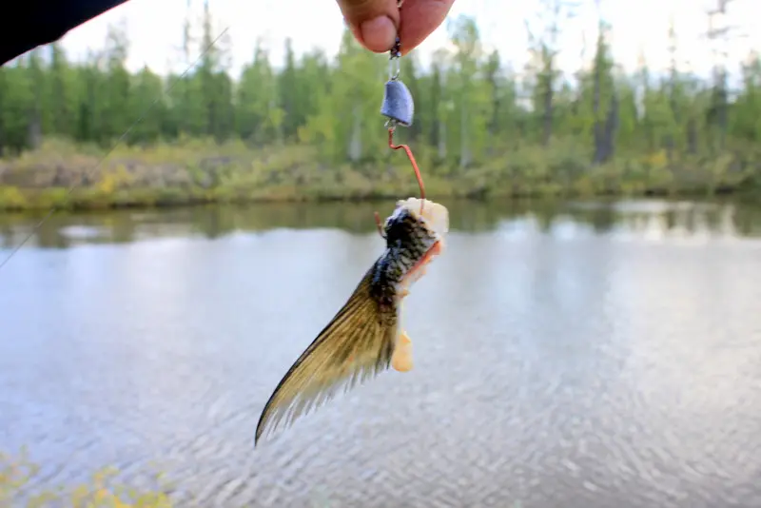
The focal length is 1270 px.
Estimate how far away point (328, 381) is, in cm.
44.8
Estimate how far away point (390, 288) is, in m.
0.441
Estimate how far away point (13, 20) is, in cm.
44.9
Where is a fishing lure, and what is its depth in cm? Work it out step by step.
Pixel: (372, 299)
Edges: (258, 441), (398, 39)
Size in the image = sqrt((398 - 258)**2 + (441 - 39)**2) = 426 px
Actual size ~ 14.9 cm
Depth = focal length * actual size / size in the image = 1270 * 14.9 / 426 = 44.4 cm
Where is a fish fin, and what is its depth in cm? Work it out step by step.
Pixel: (334, 360)
Edges: (254, 443), (385, 308)
Size in the image = sqrt((385 - 254)**2 + (443 - 308)**2) = 188 px
Actual size ~ 6.6 cm
Depth = focal length * actual size / size in the image = 1270 * 6.6 / 188 = 44.6 cm
